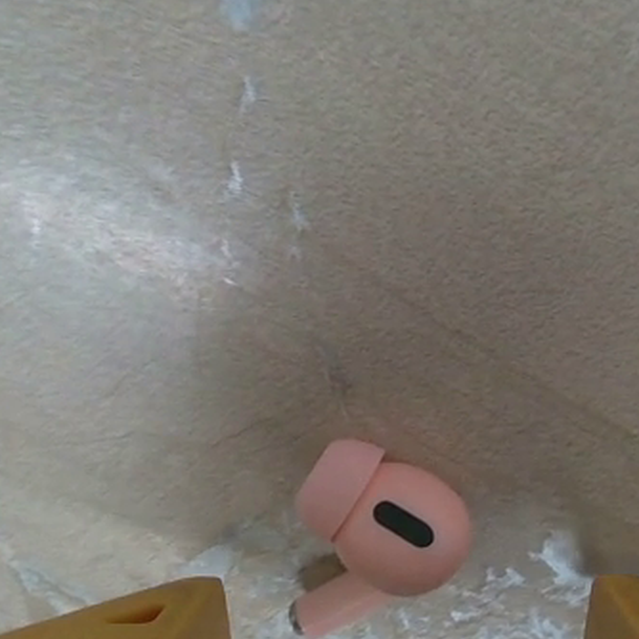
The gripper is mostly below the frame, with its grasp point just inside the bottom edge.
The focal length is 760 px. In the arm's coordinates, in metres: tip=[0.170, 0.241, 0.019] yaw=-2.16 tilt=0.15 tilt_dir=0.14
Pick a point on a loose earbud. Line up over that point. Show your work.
Loose earbud: pixel (385, 532)
Spot straight below the gripper: (408, 611)
Error right in the image ≈ -0.003 m
Error up in the image ≈ 0.011 m
Image right, in the arm's axes = (cos(yaw), sin(yaw)) = (cos(-2.16), sin(-2.16)) = (-0.556, -0.831)
Image up, in the arm's axes = (-sin(yaw), cos(yaw)) = (0.831, -0.556)
Move = error right * image right + error up * image up = -0.003 * (-0.556, -0.831) + 0.011 * (0.831, -0.556) = (0.011, -0.004) m
Target = tip + move = (0.170, 0.241) + (0.011, -0.004) = (0.181, 0.237) m
Distance to move = sqrt(0.011^2 + (-0.004)^2) = 0.012 m
Lined up already (within 0.02 m)? 0.012 < 0.02, so yes
